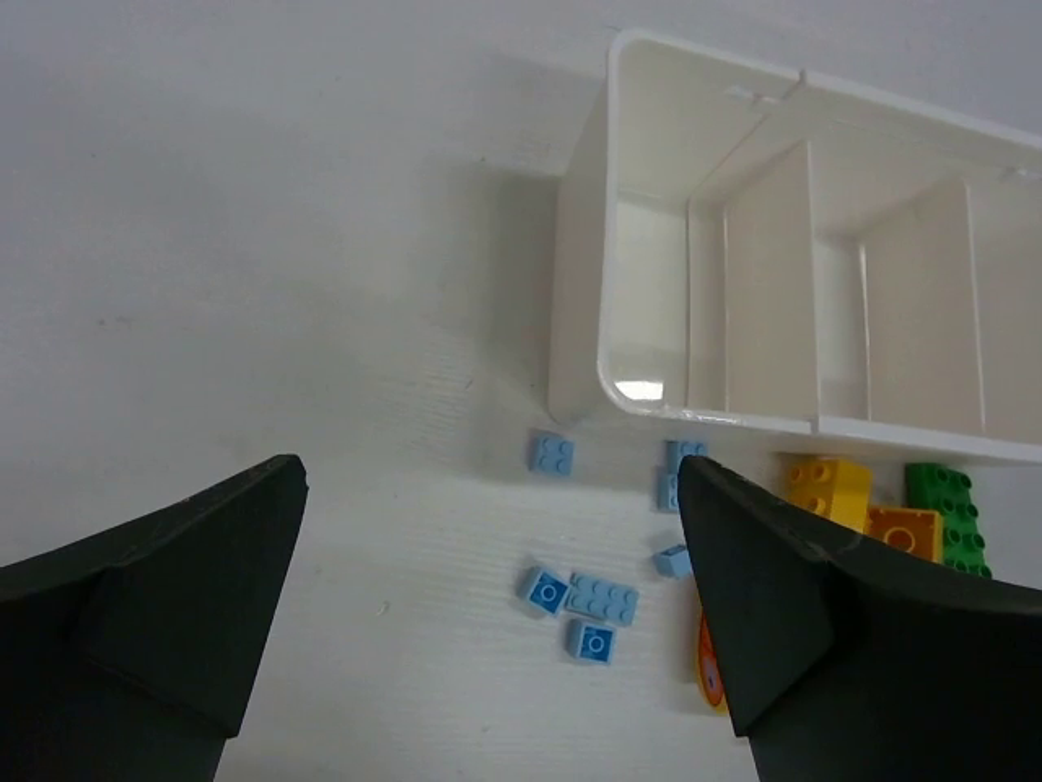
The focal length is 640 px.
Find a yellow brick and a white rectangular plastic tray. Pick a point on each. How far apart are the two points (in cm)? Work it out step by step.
Yellow brick: at (831, 487), depth: about 29.2 cm
White rectangular plastic tray: at (798, 267), depth: about 26.8 cm
Difference across the image: about 10.0 cm
Depth difference = 29.2 - 26.8 = 2.4 cm
Distance = sqrt(difference across the image^2 + depth difference^2) = sqrt(10.0^2 + 2.4^2) = 10.3 cm
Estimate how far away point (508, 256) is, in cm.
29.9
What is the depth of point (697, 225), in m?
0.328
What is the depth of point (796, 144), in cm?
27.8
